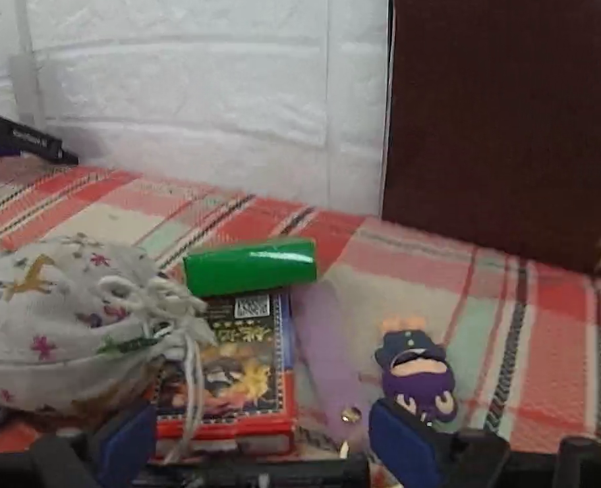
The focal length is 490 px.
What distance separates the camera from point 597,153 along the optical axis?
0.24 m

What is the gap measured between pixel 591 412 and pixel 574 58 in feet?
0.59

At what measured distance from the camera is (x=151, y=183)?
383 mm

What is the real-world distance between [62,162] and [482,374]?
0.41 metres

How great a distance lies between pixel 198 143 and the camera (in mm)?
385

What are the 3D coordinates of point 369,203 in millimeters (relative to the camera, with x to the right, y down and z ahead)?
(49, -29, 344)

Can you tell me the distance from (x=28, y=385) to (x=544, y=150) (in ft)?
0.91

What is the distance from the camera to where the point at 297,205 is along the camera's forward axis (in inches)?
13.76

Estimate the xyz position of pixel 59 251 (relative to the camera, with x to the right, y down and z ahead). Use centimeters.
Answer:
(-9.3, 0.1, 17.4)

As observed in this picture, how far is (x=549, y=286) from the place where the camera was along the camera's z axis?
26.1 cm

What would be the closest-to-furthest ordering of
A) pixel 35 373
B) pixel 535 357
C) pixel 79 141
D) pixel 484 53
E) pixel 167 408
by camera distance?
pixel 35 373 < pixel 167 408 < pixel 535 357 < pixel 484 53 < pixel 79 141

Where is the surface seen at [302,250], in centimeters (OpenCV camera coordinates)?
(0.1, 0.3, 22.5)

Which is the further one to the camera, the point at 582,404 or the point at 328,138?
the point at 328,138

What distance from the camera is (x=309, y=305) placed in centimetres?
24.6

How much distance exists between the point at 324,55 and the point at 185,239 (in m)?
0.15

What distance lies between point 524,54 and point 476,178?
82mm

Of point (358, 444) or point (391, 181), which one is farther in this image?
point (391, 181)

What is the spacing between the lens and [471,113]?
0.27 meters

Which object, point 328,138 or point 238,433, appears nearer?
point 238,433

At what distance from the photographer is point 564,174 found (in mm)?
254

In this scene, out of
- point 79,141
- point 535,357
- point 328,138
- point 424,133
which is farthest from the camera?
point 79,141

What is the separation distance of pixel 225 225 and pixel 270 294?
4.13 inches

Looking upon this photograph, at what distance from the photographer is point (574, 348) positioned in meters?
0.21
